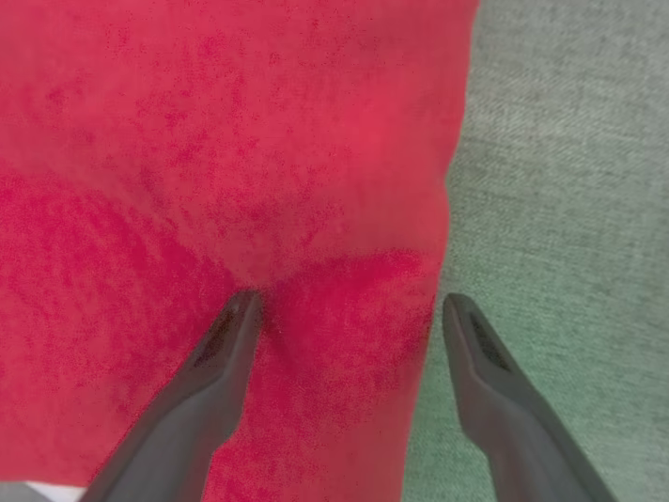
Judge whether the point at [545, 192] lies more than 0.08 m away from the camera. Yes.
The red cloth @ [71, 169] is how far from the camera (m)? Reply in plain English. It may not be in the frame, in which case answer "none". Roughly 0.113 m.
